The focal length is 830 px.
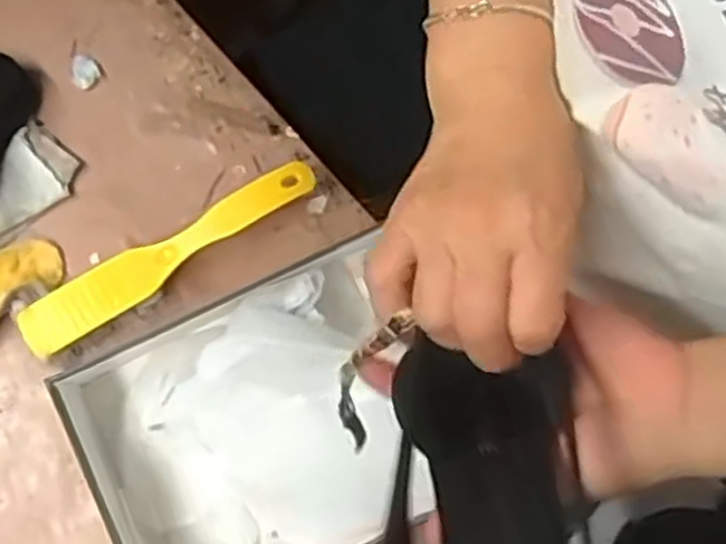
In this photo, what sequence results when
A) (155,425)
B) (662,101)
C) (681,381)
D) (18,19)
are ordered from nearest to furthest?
1. (662,101)
2. (681,381)
3. (155,425)
4. (18,19)

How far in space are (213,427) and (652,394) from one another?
0.882ft

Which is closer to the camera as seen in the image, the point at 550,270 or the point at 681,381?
the point at 550,270

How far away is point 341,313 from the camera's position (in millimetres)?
615

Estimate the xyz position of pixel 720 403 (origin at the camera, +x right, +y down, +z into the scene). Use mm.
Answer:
(144, 53, 360)

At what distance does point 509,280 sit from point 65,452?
14.74 inches

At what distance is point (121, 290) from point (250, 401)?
4.93 inches

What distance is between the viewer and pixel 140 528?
54.7 centimetres

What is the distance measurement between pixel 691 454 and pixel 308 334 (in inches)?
8.92

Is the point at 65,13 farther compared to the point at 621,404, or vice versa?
the point at 65,13

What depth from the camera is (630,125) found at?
0.340 m

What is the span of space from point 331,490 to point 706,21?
1.161ft

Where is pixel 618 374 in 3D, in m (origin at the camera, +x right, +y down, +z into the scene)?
(0.108, 0.043, 0.373)

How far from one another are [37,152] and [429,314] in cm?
38.2

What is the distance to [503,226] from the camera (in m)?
0.333

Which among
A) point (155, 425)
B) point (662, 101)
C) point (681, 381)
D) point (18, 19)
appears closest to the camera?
point (662, 101)

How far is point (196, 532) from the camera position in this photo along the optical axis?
1.831 feet

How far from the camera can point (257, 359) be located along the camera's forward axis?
1.667 feet

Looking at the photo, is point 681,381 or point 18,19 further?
point 18,19

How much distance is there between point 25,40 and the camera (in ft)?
2.016

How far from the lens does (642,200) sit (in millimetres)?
365

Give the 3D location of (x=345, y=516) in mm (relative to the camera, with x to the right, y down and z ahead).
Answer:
(-13, 151, 525)

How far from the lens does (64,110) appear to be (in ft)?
1.999
